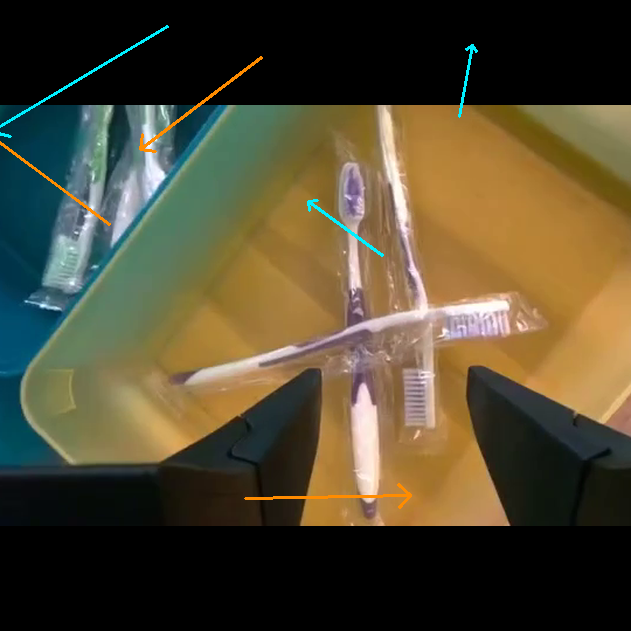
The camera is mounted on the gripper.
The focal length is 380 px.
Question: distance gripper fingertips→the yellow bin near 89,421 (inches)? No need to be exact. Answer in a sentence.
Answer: The straight-line distance between the gripper tips and the yellow bin near 89,421 is 6 in.

